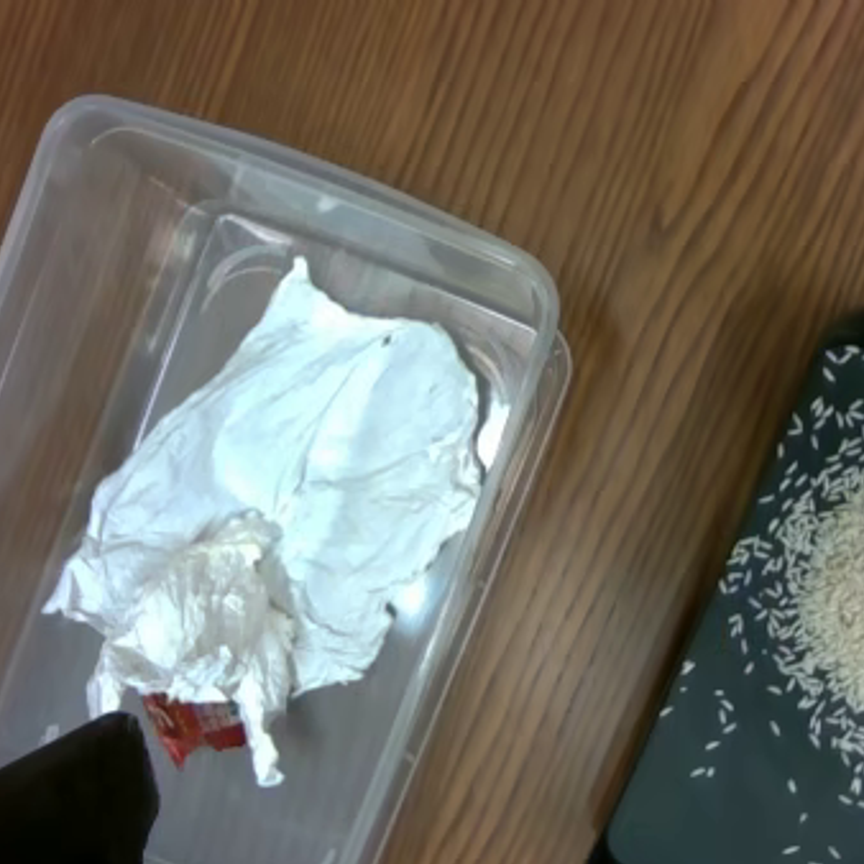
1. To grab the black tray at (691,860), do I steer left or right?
Right.
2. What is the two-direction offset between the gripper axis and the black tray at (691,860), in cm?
6.3 cm right, then 24.1 cm down.
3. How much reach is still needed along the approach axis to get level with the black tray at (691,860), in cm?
18.6 cm.
